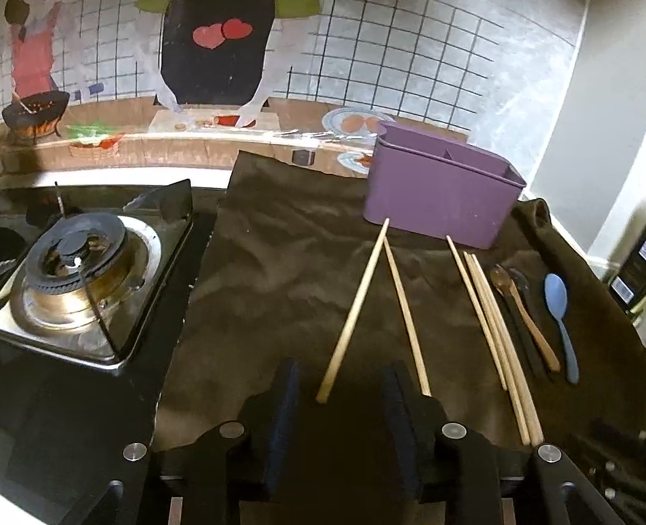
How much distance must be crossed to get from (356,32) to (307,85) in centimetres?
10.4

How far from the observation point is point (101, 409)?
169 millimetres

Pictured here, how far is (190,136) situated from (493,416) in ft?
1.686

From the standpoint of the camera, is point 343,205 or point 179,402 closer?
point 179,402

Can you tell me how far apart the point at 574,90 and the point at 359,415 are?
0.559m

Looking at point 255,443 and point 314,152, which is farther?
point 314,152

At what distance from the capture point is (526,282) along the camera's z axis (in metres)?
0.339

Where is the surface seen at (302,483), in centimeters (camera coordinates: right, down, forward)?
(-1.4, 12.7, 15.8)

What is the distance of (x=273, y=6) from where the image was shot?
1.104ft

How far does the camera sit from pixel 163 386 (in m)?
0.186

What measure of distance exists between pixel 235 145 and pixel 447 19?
0.360 metres

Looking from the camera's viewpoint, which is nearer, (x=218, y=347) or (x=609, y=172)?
(x=218, y=347)

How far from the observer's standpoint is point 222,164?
0.467m

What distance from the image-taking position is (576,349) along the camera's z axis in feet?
0.882

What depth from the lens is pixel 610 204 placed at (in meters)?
0.300

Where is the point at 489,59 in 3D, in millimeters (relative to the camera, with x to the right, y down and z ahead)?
(238, -305, 367)

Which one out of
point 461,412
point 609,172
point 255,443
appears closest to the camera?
point 255,443

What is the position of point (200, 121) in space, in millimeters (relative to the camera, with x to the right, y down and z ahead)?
(-187, -215, 439)

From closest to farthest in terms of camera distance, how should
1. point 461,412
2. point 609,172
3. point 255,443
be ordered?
point 255,443
point 461,412
point 609,172

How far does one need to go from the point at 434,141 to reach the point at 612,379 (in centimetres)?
36.4

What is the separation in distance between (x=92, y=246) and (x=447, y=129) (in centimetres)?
48.8

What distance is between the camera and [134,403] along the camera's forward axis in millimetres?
180

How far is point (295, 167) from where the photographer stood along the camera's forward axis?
1.486 feet
